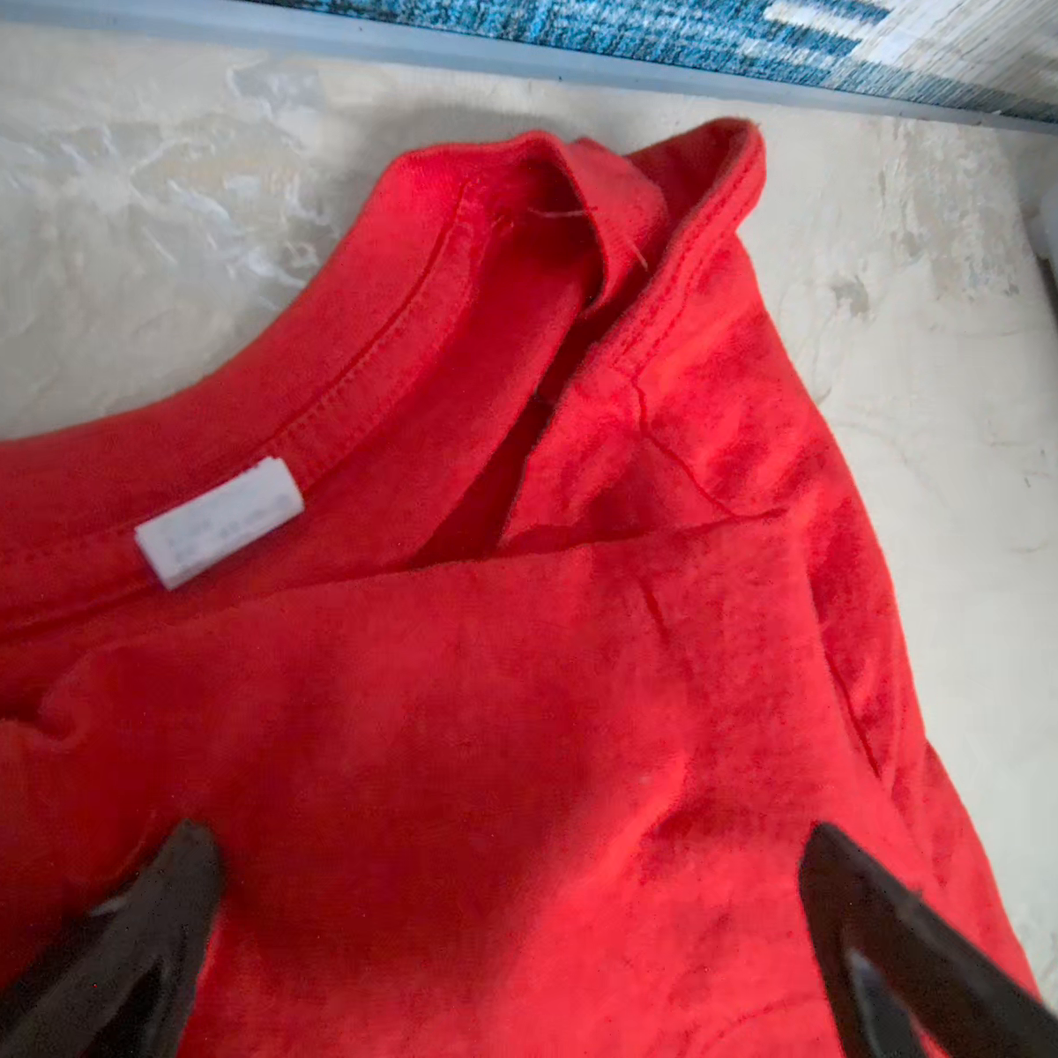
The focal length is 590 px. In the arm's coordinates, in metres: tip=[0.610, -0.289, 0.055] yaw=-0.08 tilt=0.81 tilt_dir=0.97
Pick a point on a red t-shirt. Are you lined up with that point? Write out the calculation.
Red t-shirt: at (509, 714)
Where the gripper would land if it went straight down: (435, 809)
Gap right in the picture ~ 0.008 m
Gap up in the picture ~ 0.019 m
Picture right, in the arm's axes = (cos(yaw), sin(yaw)) = (cos(-0.08), sin(-0.08)) = (0.997, -0.080)
Picture up, in the arm's axes = (-sin(yaw), cos(yaw)) = (0.080, 0.997)
Move = gap right * picture right + gap up * picture up = 0.008 * (0.997, -0.080) + 0.019 * (0.080, 0.997) = (0.009, 0.018) m
Goal = tip + move = (0.610, -0.289) + (0.009, 0.018) = (0.619, -0.271) m
Distance to move = sqrt(0.009**2 + 0.018**2) = 0.02012 m
Lined up (within 0.02 m)? 0.02012 >= 0.02, so no
